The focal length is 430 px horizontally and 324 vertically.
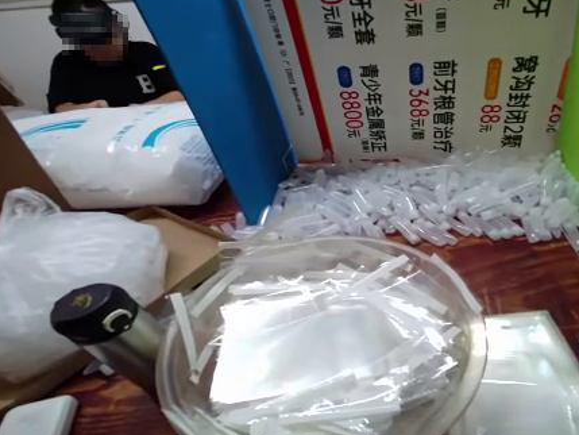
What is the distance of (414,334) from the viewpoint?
44.7cm

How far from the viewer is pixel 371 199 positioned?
0.736m

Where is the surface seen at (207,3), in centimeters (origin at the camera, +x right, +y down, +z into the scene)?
(-10.7, -38.3, 56.5)

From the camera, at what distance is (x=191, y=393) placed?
18.25 inches

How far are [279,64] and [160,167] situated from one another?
31.9 cm

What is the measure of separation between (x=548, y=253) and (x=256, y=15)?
0.665 m

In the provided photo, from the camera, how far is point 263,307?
1.762 feet

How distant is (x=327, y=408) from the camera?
15.87 inches

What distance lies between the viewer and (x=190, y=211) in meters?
0.883

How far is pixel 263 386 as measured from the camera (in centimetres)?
43.8

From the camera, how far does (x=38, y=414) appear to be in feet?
1.768

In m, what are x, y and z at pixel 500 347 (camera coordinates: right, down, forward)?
(0.256, 0.207, 0.497)

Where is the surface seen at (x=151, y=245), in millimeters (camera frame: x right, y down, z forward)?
(-198, 52, 683)

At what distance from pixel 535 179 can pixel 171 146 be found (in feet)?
2.128

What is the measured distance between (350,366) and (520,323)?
0.797 ft

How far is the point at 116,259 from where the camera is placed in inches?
23.99

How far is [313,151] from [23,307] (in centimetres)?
57.9
